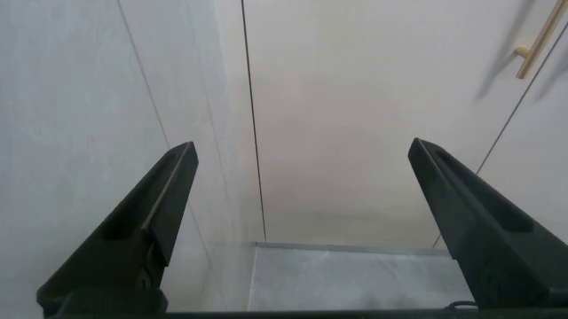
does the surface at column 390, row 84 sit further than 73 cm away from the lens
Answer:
no
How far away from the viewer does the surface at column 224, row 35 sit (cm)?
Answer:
36.5 cm
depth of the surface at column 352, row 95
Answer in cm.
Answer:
41.6 cm
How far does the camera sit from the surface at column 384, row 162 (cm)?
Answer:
50.4 cm
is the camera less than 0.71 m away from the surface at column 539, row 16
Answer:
yes
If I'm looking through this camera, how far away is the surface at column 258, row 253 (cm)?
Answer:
80.5 cm
